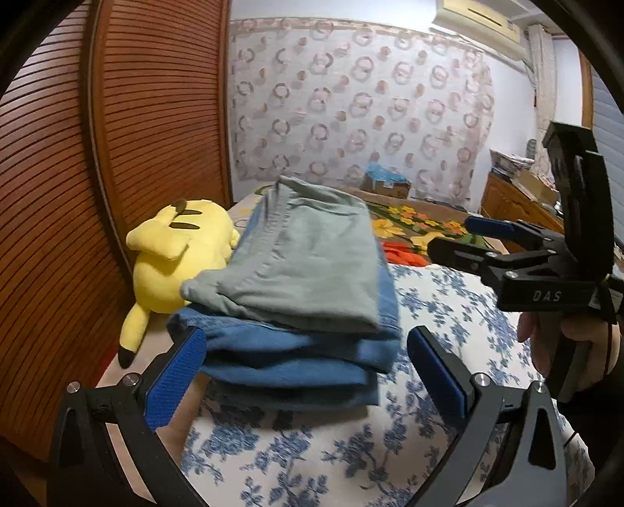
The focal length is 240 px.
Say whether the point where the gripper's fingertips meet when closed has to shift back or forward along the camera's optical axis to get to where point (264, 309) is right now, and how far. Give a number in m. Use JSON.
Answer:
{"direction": "forward", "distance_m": 0.032}

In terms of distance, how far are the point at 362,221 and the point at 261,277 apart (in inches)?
5.51

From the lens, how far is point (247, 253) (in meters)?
0.23

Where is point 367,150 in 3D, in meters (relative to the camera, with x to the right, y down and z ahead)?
(0.494, -0.888, 1.722)

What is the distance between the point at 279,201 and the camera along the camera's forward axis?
0.881ft

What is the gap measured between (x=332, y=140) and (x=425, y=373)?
192.5 centimetres

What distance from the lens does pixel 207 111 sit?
77.1cm

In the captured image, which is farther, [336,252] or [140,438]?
[336,252]

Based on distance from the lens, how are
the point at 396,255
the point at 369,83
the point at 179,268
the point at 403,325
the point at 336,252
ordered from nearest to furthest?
the point at 336,252, the point at 403,325, the point at 179,268, the point at 396,255, the point at 369,83

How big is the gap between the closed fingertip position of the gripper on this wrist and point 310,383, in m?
0.04

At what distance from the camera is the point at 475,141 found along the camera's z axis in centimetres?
145.4

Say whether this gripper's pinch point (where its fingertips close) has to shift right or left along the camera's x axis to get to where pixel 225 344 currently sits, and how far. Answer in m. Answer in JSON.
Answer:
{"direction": "left", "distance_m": 0.050}

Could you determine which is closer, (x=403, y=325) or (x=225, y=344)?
(x=225, y=344)

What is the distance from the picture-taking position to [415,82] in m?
1.33

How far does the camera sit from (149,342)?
1.440 ft

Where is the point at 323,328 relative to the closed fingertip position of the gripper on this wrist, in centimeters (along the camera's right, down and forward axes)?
(1.2, 0.9, 2.6)

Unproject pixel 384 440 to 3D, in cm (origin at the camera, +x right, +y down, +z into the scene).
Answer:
(6.8, 15.4, 15.8)

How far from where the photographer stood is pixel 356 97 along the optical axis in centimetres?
149.5

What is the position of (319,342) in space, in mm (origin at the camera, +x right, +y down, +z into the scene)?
(9, 53, 154)

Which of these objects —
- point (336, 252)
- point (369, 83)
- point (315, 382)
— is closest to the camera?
point (315, 382)

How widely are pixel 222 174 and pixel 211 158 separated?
5.16 inches

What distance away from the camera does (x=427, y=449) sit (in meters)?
0.14

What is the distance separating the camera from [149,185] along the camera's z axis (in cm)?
57.8

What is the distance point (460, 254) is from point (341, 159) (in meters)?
1.88

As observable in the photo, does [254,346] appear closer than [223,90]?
Yes

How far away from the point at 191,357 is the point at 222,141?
1.09 m
